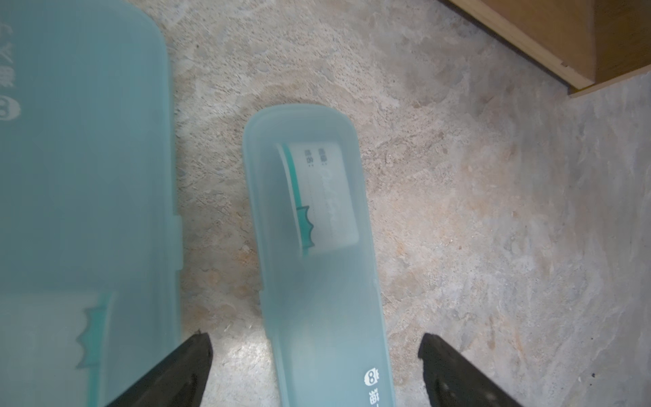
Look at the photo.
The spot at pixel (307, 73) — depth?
Approx. 15.3 centimetres
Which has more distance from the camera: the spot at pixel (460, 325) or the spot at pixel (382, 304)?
The spot at pixel (460, 325)
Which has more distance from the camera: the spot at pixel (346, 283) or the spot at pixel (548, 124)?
The spot at pixel (548, 124)
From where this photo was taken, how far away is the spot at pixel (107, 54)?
Approx. 10.1 centimetres
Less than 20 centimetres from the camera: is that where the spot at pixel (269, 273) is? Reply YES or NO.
YES
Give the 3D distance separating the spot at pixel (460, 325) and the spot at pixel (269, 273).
Approx. 17.5 centimetres
